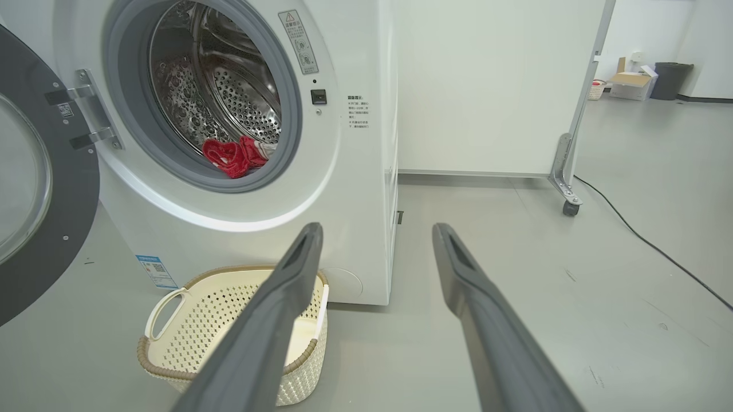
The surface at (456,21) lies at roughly 29.6 inches from the camera.
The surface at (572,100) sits 32.1 inches from the camera.
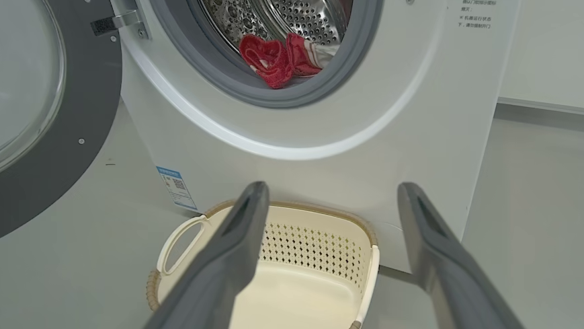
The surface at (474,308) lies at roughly 2.4 inches from the camera.
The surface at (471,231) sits 22.9 inches from the camera.
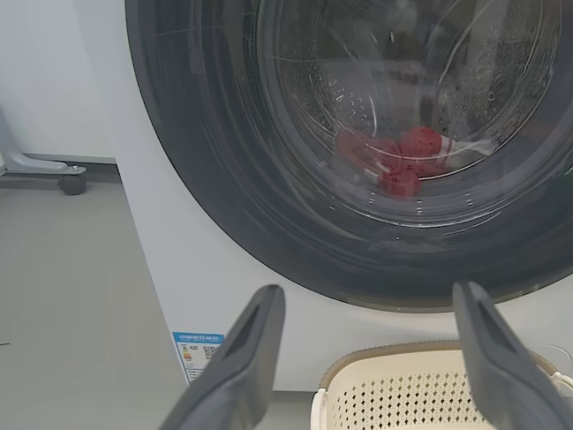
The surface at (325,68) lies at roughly 16.1 inches from the camera.
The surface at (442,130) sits 17.2 inches from the camera.
